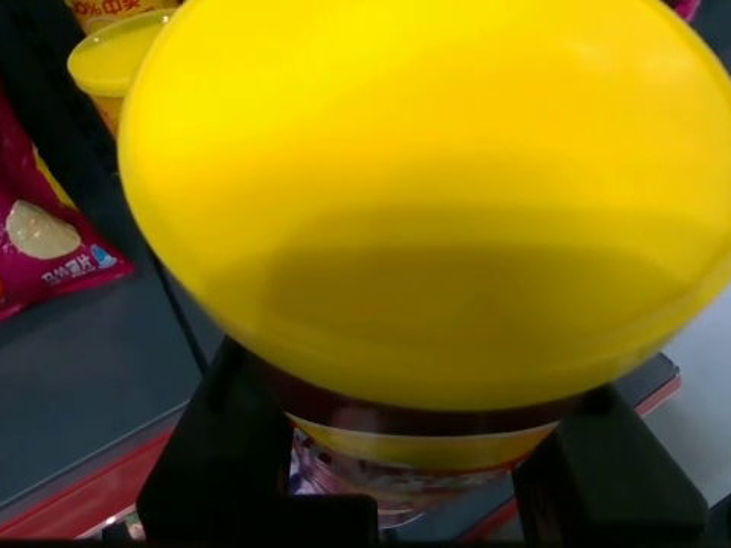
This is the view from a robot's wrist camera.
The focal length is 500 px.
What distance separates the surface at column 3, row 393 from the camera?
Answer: ~34.4 centimeters
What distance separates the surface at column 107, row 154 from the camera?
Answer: ~46.7 centimeters
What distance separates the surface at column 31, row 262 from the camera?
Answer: ~36.0 centimeters
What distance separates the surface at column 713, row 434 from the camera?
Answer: ~118.3 centimeters
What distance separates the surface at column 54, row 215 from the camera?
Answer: ~38.5 centimeters
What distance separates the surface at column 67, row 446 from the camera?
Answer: ~31.1 centimeters
